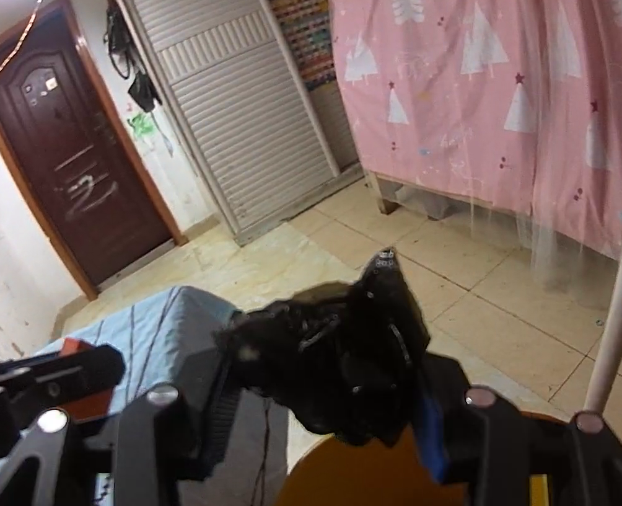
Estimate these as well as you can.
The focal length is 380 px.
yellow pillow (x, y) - Not in view.
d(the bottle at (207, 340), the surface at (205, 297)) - Not in view.
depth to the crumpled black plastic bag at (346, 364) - 0.10 m.
